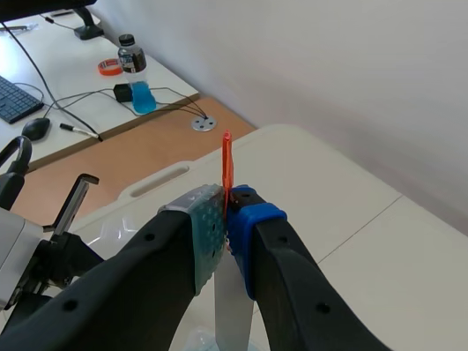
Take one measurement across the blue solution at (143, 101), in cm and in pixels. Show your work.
Actual span: about 9.1 cm
Endpoints: (139, 82), (146, 113)
Span in pixels = sqrt((146 - 139)^2 + (113 - 82)^2) = 32 px
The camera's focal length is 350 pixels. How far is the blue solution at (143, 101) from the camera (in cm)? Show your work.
Distance = focal length * actual span / span in pixels = 350 * 9.1 / 32 = 99.5 cm
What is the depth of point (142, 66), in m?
0.96
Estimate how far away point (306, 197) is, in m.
0.53
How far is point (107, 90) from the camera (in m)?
1.12
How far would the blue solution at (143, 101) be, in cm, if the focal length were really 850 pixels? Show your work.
Distance = focal length * actual span / span in pixels = 850 * 9.1 / 32 = 241.7 cm
